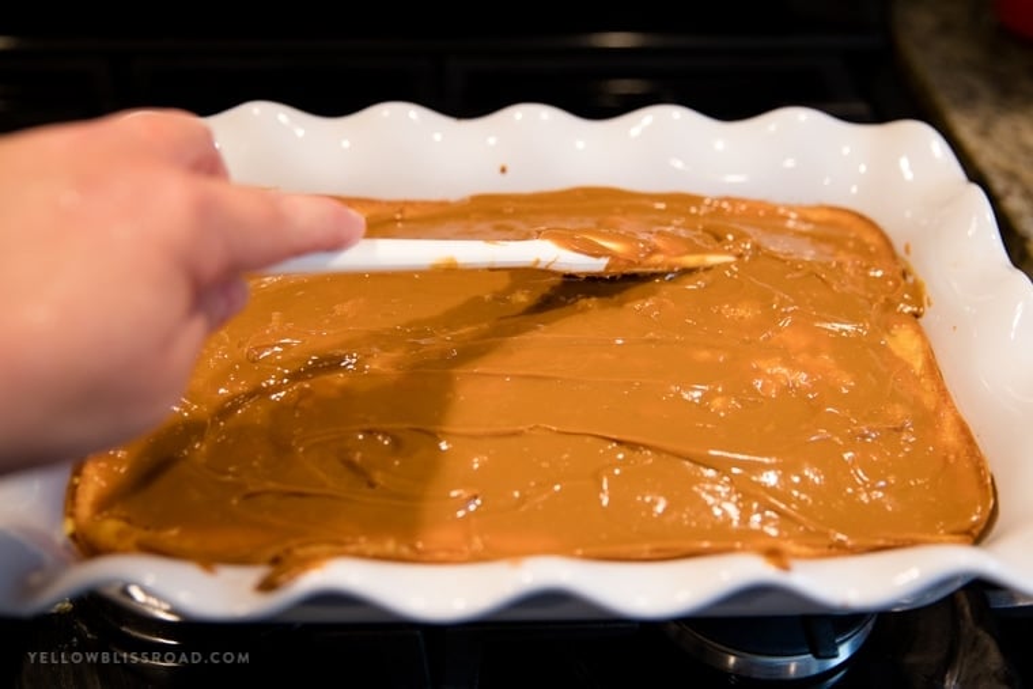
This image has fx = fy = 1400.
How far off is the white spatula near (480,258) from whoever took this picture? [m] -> 0.483
